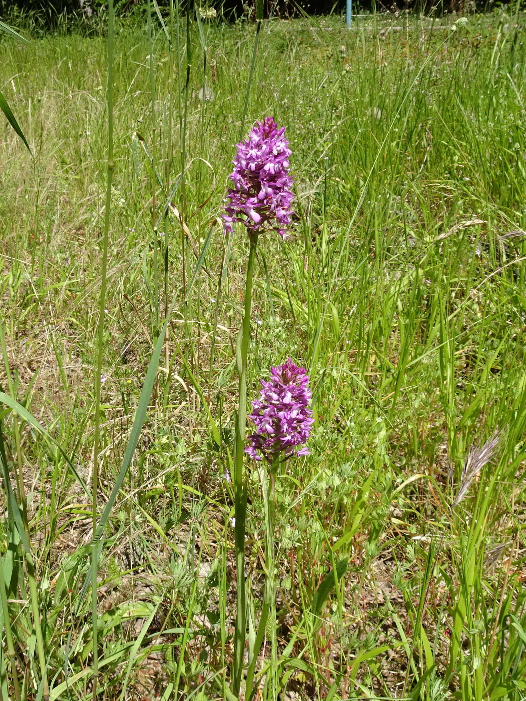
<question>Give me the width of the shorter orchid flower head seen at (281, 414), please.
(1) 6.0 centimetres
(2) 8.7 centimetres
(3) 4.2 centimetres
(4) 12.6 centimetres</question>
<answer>3</answer>
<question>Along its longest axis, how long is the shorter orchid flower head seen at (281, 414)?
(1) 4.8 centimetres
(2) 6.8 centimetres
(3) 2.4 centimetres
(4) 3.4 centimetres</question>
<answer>2</answer>
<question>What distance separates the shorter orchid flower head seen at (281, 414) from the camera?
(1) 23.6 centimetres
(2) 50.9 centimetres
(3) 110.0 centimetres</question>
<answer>2</answer>
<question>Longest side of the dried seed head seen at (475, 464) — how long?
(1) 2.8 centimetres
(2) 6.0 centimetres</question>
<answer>2</answer>
